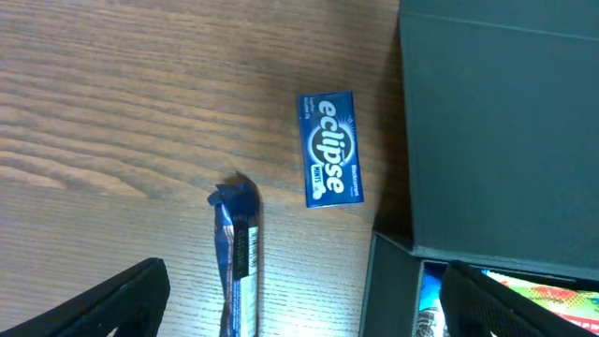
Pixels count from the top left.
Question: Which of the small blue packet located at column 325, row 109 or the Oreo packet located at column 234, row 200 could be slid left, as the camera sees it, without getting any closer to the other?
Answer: the Oreo packet

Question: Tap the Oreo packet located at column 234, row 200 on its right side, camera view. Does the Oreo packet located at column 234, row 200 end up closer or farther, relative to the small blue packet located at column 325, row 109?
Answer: farther

